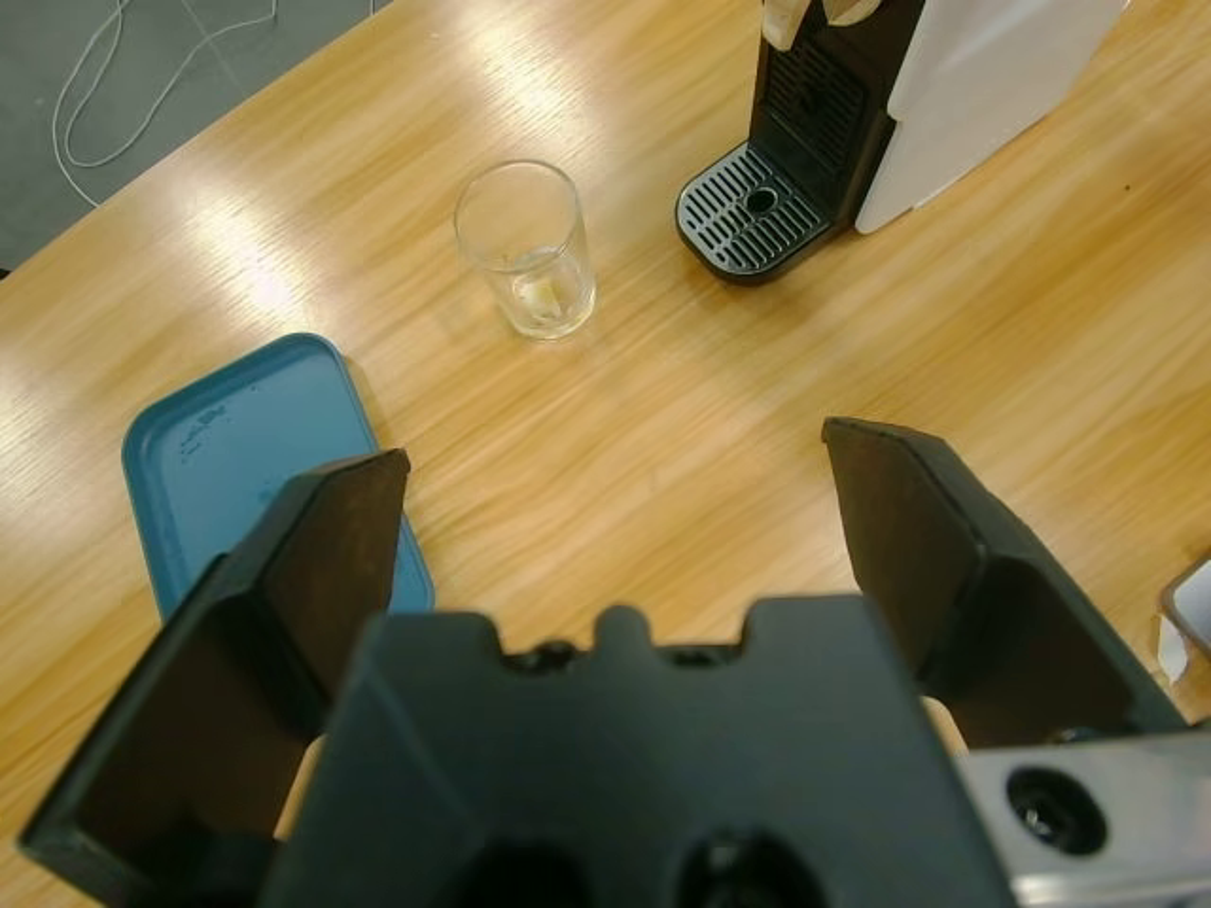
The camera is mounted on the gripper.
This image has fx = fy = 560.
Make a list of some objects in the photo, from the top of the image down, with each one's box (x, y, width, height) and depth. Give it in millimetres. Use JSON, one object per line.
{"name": "black white coffee machine", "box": [676, 0, 448, 284], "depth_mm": 277}
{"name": "clear drinking glass", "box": [454, 161, 142, 178], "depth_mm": 363}
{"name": "blue plastic tray", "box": [121, 333, 312, 284], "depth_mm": 390}

